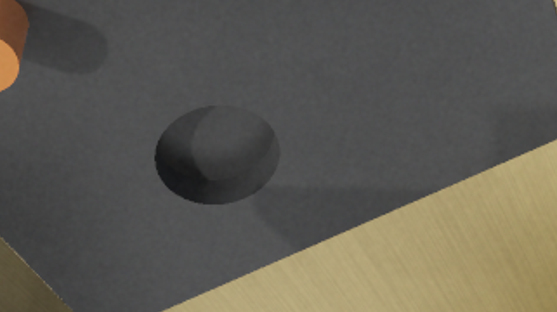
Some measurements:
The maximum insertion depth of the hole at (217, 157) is 7 mm.
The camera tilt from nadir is 38°.
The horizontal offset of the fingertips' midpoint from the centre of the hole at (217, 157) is 14 mm.
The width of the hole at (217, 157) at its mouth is 21 mm.
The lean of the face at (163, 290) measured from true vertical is 90°.
